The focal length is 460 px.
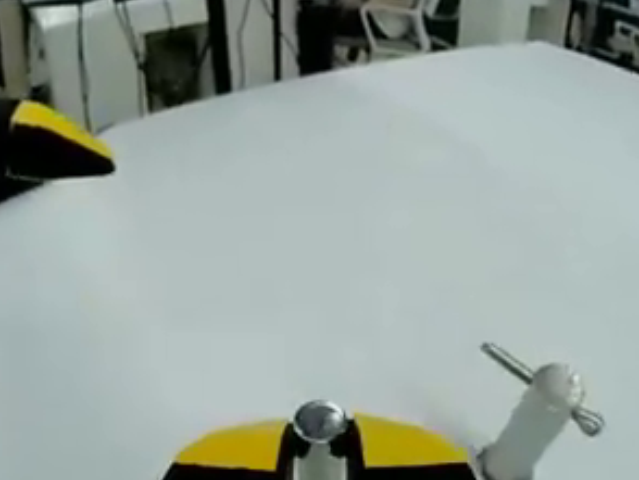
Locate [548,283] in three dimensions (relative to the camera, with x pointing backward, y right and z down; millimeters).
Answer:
(-260, 142, 28)

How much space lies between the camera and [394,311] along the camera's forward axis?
0.246 meters

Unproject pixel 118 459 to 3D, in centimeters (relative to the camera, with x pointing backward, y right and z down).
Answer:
(-16.9, -8.5, 9.5)

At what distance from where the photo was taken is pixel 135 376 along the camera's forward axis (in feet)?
0.677

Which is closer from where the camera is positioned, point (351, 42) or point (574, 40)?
point (351, 42)

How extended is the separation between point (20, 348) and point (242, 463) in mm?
200

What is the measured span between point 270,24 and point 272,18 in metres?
0.111

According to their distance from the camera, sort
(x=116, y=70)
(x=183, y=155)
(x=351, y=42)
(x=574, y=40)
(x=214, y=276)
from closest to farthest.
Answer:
(x=214, y=276) < (x=183, y=155) < (x=116, y=70) < (x=351, y=42) < (x=574, y=40)

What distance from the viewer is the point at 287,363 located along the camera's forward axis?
0.217 metres

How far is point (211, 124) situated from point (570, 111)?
0.446m

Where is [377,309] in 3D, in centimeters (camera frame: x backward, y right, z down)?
(-24.8, 3.1, 3.8)

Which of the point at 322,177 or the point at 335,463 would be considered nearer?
the point at 335,463

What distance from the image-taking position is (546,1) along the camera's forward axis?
118.24 inches

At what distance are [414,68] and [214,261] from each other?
0.507m

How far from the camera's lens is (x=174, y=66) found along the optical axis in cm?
199.7

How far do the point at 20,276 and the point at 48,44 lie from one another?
174.8 centimetres

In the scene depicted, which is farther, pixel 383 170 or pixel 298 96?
pixel 298 96

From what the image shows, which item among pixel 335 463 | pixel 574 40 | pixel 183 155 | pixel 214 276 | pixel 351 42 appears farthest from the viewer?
pixel 574 40

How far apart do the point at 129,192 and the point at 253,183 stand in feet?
0.338

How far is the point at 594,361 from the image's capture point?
20.8cm

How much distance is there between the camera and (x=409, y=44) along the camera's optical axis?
2.111 m

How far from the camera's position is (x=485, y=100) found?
0.534 metres

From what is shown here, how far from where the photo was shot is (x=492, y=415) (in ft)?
0.617
